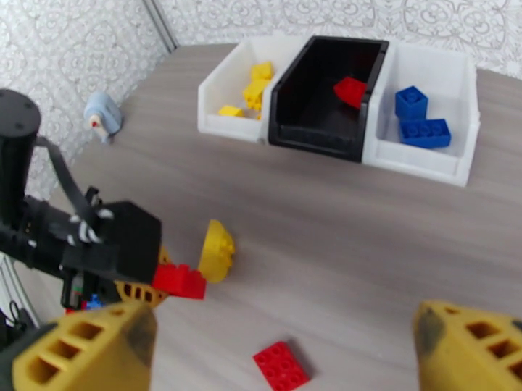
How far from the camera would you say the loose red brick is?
Depth: 22.4cm.
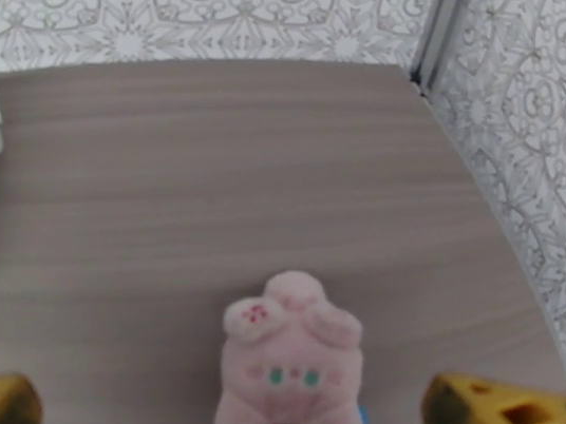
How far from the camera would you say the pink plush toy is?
Depth: 19.1cm.
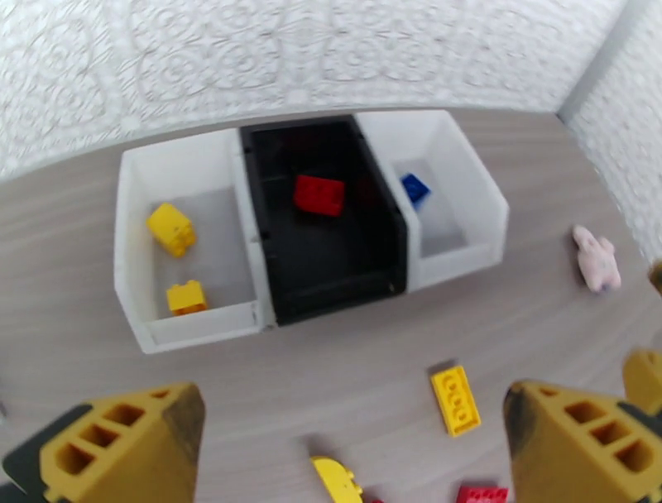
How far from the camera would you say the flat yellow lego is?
Depth: 28.9cm.
